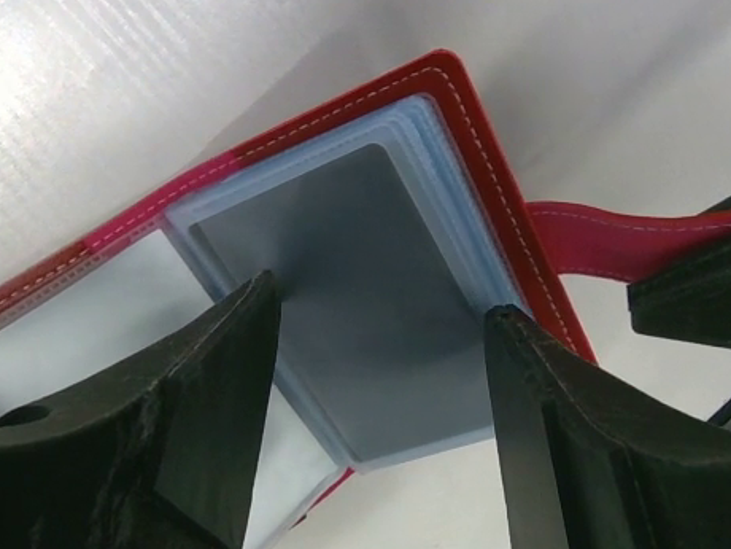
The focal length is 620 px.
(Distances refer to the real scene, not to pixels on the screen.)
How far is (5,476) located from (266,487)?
13.7cm

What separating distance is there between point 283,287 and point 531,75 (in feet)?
0.31

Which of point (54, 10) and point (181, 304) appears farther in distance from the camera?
point (181, 304)

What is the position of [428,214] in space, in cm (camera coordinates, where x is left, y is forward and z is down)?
(-1.4, 13.8, -1.3)

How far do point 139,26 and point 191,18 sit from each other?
0.01 m

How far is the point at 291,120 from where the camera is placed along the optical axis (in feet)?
0.48

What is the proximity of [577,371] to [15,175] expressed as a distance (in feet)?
0.42

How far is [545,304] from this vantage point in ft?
0.49

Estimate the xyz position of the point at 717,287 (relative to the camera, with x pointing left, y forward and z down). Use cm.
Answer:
(-6.6, 11.2, 0.2)

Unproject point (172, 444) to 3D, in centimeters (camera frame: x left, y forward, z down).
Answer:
(2.7, 8.9, 2.3)

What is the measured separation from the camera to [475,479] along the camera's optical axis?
217 millimetres

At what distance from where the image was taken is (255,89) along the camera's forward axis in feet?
0.51

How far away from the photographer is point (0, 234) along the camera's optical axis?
0.15m

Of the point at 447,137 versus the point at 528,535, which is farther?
the point at 447,137

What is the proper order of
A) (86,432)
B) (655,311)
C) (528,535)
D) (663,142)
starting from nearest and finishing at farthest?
(86,432), (528,535), (655,311), (663,142)

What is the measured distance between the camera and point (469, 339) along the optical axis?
0.15 m

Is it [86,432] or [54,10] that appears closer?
[86,432]

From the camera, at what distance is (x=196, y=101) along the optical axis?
152 millimetres

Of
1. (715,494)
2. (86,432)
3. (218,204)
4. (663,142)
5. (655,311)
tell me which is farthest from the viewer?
(663,142)

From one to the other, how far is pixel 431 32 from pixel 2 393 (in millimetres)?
139

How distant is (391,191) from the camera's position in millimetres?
137

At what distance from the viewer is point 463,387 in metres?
0.16
